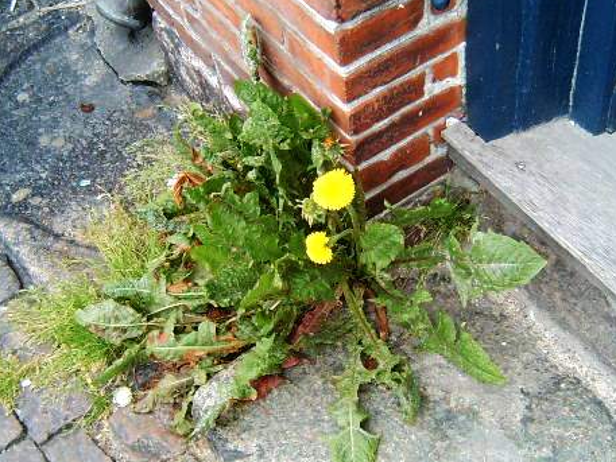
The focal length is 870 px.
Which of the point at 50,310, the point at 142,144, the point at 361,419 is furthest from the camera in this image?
the point at 142,144

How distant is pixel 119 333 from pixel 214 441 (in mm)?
407

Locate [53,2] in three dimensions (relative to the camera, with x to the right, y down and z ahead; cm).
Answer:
(-98, -88, 341)

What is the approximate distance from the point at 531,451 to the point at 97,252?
1.37 meters

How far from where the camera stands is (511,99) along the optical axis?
2.07 m

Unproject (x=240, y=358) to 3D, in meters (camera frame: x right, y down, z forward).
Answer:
(-0.16, 0.31, 2.10)

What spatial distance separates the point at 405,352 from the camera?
81.3 inches

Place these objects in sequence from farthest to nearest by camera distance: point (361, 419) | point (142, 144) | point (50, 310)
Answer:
point (142, 144), point (50, 310), point (361, 419)

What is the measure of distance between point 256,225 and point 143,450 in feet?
2.17

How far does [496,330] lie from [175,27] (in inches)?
58.2

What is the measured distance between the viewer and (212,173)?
2.36m

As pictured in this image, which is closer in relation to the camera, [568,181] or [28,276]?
[568,181]

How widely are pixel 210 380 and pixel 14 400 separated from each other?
59 cm

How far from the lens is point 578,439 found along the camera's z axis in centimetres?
185

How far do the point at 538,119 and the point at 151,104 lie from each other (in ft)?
4.60

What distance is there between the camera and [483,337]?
2.05 meters

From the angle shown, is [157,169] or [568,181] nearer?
[568,181]

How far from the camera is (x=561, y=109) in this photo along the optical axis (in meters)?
2.12

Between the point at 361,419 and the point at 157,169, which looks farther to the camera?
the point at 157,169

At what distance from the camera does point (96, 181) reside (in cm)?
275

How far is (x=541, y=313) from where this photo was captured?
6.77 ft

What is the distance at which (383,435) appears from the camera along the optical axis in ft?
6.34

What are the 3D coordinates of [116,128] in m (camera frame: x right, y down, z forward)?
(-0.63, -0.34, 2.91)
